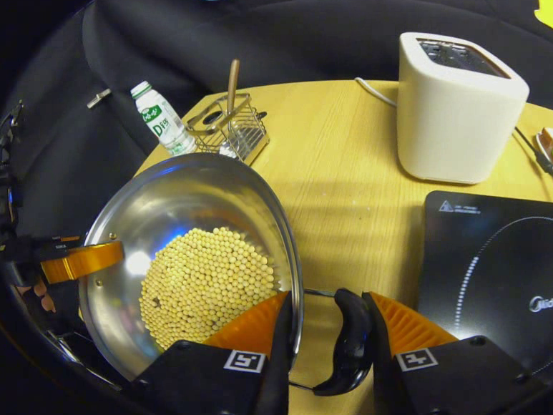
- Camera-wise, the point at (167, 251) or the point at (270, 215), which is closer?
- The point at (270, 215).
- For this image, is the point at (255, 324) less than 7 in away from the camera? Answer yes or no.
- Yes.
- Which object has the greater depth, the point at (428, 93) or the point at (404, 218)?
- The point at (404, 218).
